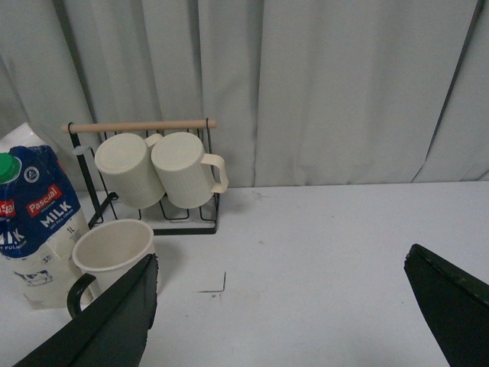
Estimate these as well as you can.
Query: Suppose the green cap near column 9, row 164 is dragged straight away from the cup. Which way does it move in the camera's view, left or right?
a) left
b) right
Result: a
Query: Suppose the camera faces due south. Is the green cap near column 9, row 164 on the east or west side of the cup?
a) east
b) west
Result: a
